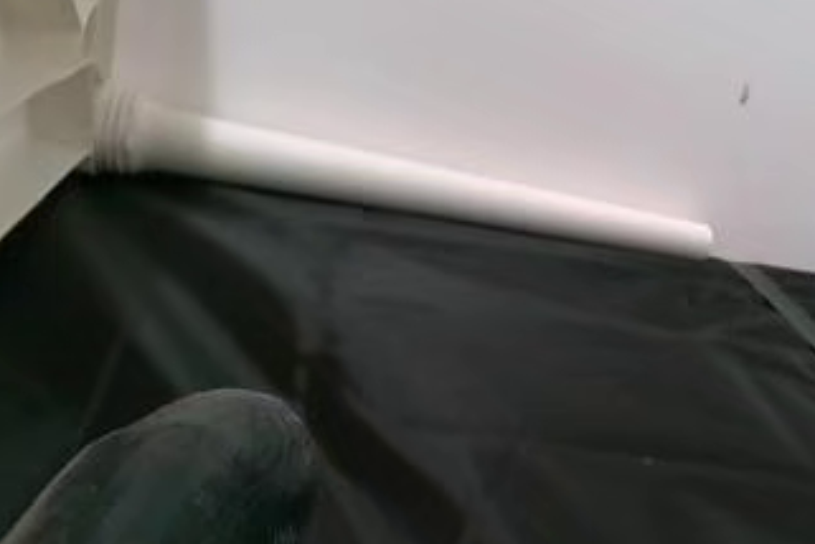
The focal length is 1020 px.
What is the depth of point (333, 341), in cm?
40.0
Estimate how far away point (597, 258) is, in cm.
59.0
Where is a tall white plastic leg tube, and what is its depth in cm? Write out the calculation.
Location: (145, 133)
Endpoints: (100, 127), (615, 246)
Size in pixels = √((615 - 100)² + (246 - 127)²) = 529 px
Actual size ≈ 30.4 cm
Distance = focal length · actual size / size in pixels = 1020 · 30.4 / 529 = 58.6 cm
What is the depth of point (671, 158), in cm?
64.5
